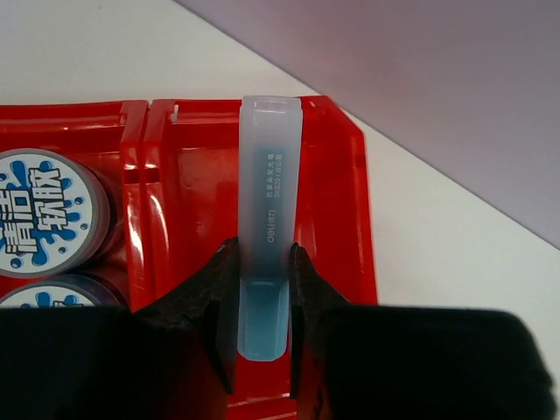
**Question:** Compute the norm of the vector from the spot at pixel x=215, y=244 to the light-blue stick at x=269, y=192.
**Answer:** 12.5 cm

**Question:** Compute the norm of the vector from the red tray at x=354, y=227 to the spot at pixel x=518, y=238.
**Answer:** 20.4 cm

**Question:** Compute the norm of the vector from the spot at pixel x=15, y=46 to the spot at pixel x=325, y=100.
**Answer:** 21.4 cm

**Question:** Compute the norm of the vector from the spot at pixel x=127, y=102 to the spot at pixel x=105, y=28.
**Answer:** 7.6 cm

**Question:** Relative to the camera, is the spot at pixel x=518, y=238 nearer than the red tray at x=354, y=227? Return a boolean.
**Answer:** False

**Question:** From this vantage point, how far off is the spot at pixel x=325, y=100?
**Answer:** 23.2 cm

